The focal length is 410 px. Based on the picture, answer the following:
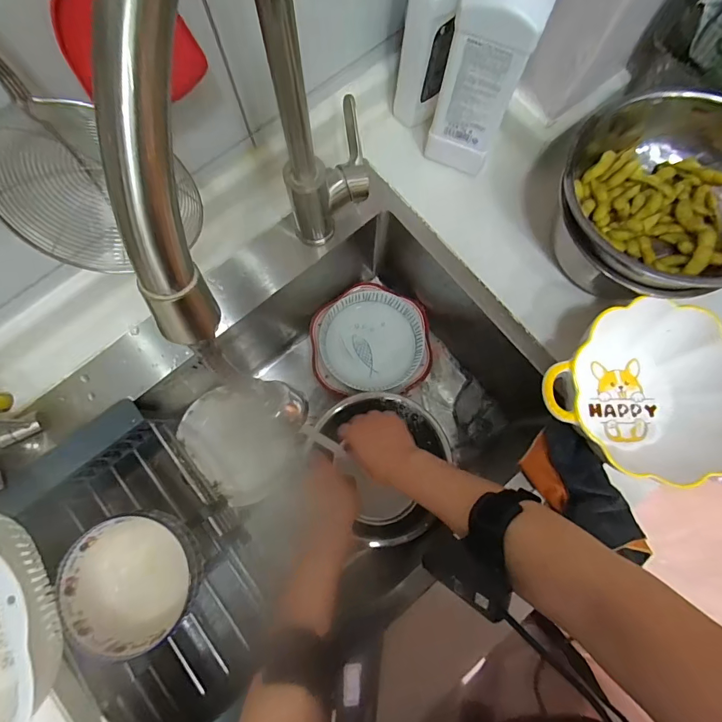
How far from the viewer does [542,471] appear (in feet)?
1.516

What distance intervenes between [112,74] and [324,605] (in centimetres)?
37.2

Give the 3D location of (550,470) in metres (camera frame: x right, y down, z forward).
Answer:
(0.212, 0.123, 0.463)

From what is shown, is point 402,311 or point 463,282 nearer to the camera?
point 463,282

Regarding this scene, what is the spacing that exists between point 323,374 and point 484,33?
1.472ft

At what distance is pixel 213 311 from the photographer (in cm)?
21.1

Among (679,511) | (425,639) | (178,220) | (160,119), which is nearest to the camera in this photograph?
(160,119)

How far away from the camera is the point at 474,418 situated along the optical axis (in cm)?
63.8

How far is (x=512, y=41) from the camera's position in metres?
0.365

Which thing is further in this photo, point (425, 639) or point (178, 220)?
point (425, 639)

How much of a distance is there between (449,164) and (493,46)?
6.35 inches

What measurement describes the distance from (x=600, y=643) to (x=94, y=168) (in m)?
0.538

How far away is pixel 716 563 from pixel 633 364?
127.4cm

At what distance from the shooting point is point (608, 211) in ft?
1.473

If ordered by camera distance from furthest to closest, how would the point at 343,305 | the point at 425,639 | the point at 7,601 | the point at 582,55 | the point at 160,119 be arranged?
the point at 343,305
the point at 425,639
the point at 582,55
the point at 7,601
the point at 160,119

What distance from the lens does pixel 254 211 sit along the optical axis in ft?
1.727

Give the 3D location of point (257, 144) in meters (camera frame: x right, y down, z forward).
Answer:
(-0.122, -0.254, 0.486)

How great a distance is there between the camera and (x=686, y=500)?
1.307 m

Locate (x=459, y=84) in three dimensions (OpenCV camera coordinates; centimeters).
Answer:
(10.2, -28.4, 42.5)

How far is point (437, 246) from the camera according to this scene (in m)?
0.519

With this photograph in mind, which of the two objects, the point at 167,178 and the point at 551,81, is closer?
the point at 167,178

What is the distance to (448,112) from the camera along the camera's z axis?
0.463m
